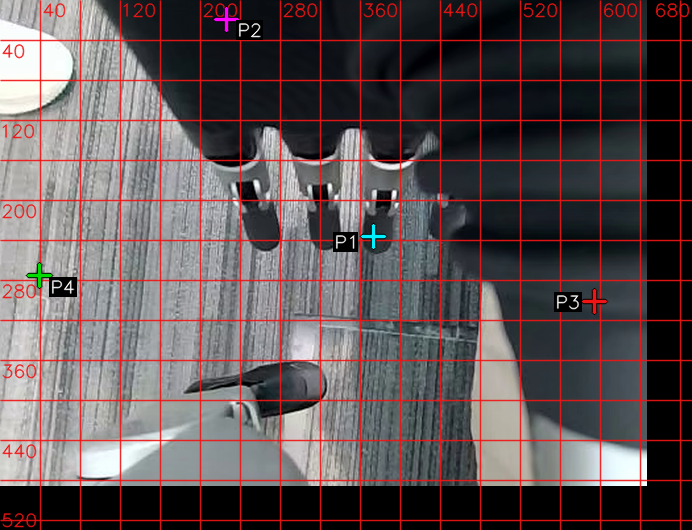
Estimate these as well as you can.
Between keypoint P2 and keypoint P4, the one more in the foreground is keypoint P2.
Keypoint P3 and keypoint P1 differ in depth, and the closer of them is keypoint P3.
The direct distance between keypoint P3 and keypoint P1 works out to 138 mm.
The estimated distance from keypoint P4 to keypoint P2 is 567 mm.
